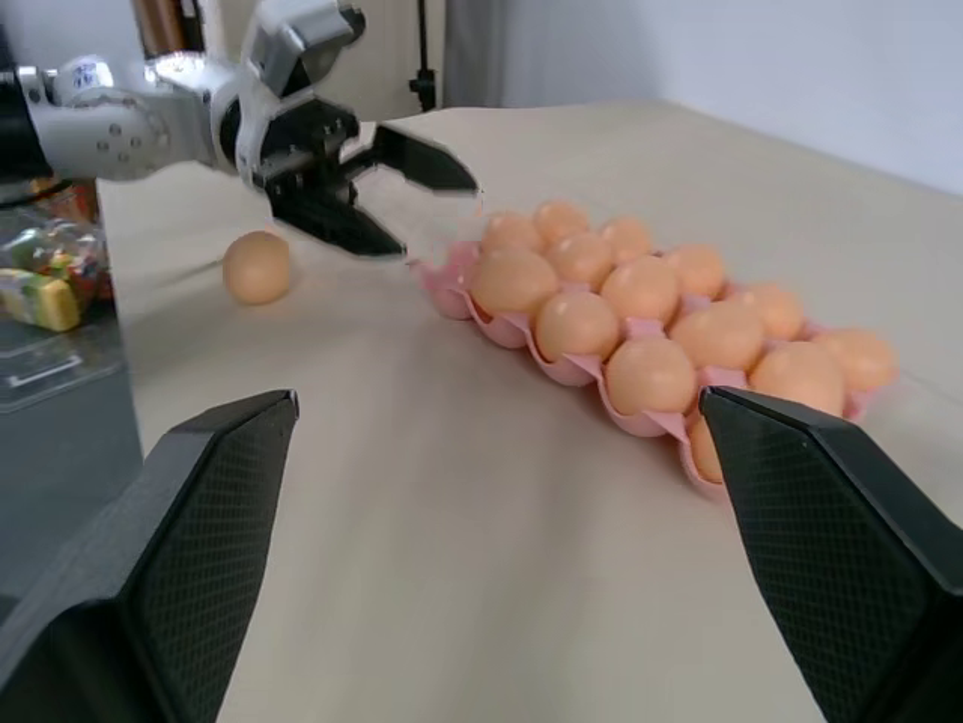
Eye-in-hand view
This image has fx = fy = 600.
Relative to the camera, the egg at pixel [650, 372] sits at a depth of 10.5 in.
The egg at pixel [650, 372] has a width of 1.6 in.
